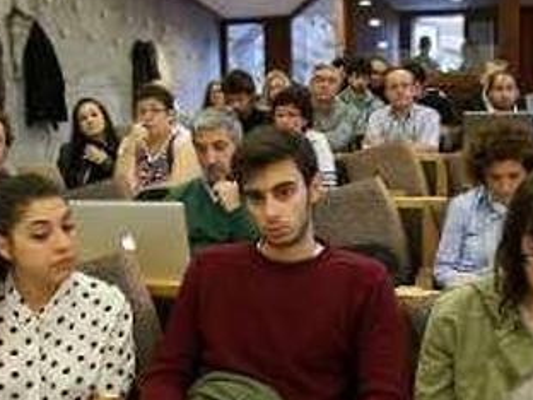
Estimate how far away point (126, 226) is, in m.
2.326
